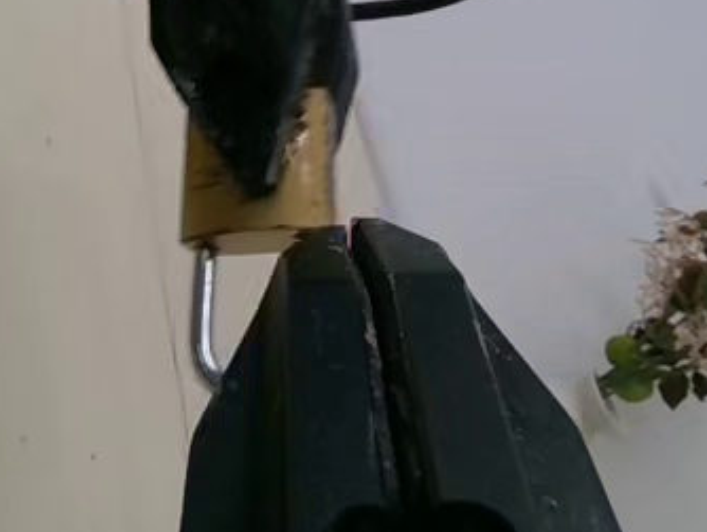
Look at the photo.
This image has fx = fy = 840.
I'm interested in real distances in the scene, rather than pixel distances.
The spot at pixel (263,219) lies at a distance from the spot at pixel (316,246) of about 34 millimetres.
Of the pair the spot at pixel (166,18) and the spot at pixel (475,399), the one farther out is the spot at pixel (166,18).
The depth at the spot at pixel (299,333) is 72 millimetres.
A string stretched from the spot at pixel (299,333) to the spot at pixel (166,18) would measure 65 millimetres.
Measured from the camera, the closer of the spot at pixel (316,246) and the spot at pixel (297,170) is the spot at pixel (316,246).
